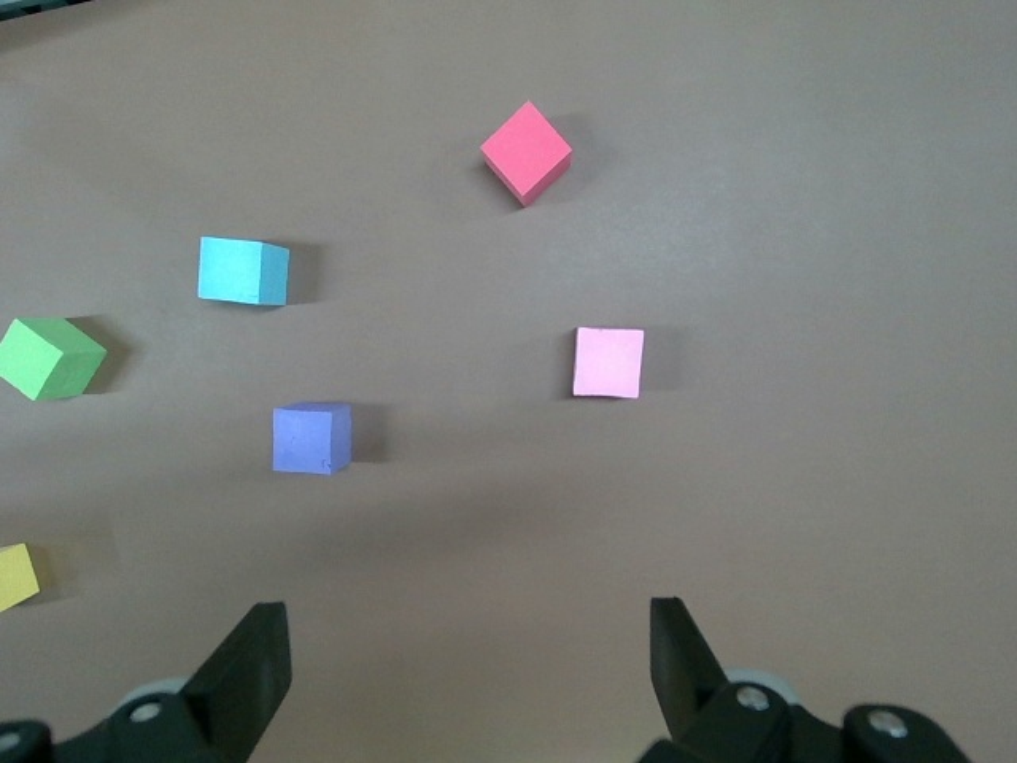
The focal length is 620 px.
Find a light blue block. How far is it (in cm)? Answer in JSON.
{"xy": [242, 269], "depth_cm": 58.2}
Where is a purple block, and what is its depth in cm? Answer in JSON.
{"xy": [310, 437], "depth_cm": 56.7}
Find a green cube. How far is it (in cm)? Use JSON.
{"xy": [51, 356], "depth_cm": 59.8}
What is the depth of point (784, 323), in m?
0.604
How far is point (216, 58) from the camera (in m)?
0.623
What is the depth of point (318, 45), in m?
0.613
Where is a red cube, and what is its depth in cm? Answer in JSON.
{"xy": [526, 151], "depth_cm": 54.7}
